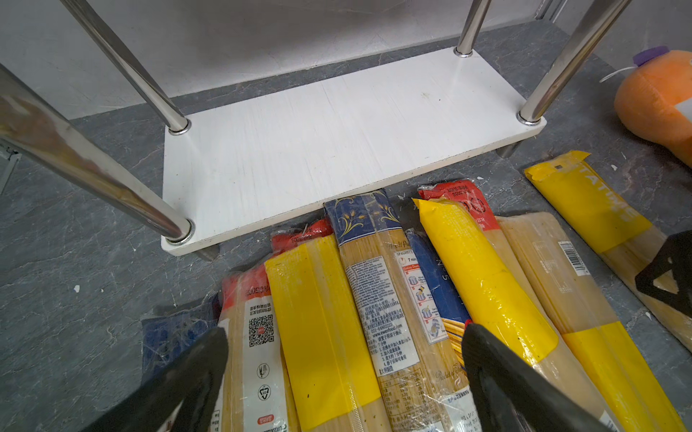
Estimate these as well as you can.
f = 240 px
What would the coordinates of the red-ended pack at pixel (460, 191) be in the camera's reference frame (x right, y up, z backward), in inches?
(5.8, 0.7, -12.4)

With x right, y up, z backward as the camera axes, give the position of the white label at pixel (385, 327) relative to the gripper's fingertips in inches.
(1.4, -1.9, -4.5)

